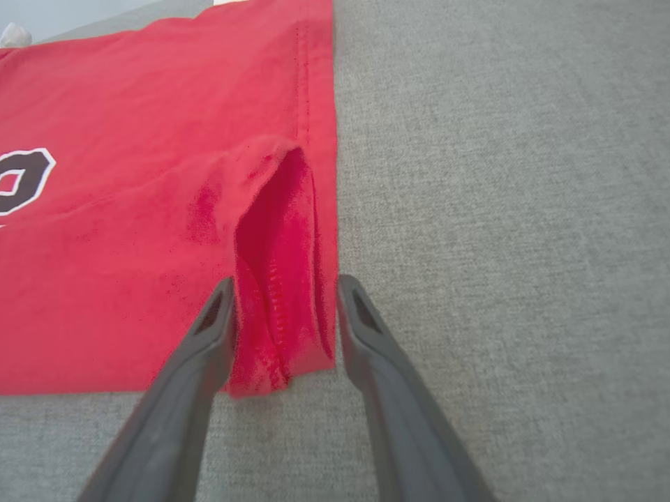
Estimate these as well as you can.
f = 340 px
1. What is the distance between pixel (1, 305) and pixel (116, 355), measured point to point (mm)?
It comes to 60mm.
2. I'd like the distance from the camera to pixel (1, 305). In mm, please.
About 122mm from the camera.
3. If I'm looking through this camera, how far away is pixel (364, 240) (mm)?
121mm or so.
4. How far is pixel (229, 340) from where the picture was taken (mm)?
Around 85mm.
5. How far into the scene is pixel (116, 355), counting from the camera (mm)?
111mm or so.
